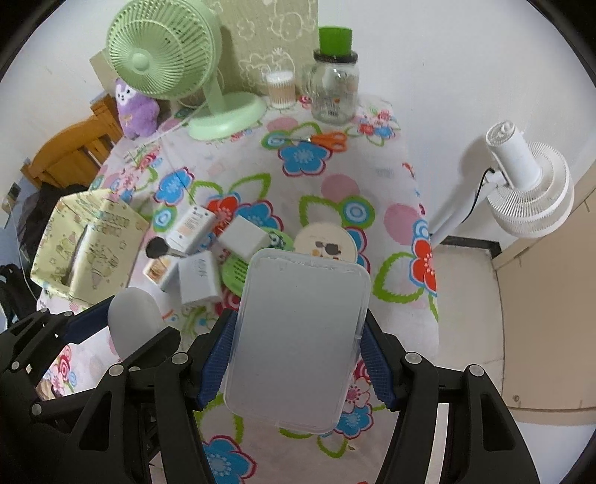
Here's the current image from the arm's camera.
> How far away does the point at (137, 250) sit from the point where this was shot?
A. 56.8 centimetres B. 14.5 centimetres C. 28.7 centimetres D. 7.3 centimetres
C.
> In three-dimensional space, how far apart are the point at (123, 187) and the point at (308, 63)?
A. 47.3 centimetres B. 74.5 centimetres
A.
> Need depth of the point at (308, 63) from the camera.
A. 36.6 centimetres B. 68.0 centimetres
A.
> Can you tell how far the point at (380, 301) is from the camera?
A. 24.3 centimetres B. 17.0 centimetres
A.
